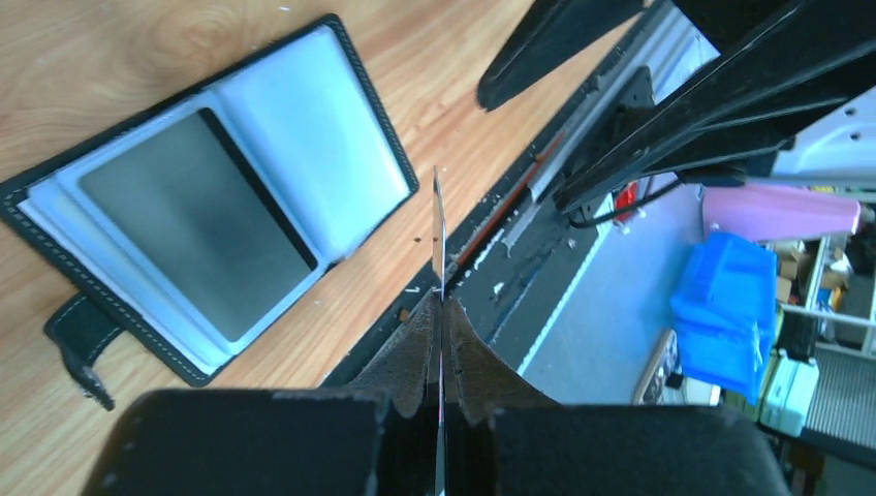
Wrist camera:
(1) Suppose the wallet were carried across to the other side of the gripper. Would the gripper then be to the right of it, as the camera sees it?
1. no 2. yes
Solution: 1.
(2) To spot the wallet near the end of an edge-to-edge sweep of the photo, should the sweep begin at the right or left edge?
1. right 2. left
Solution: 1.
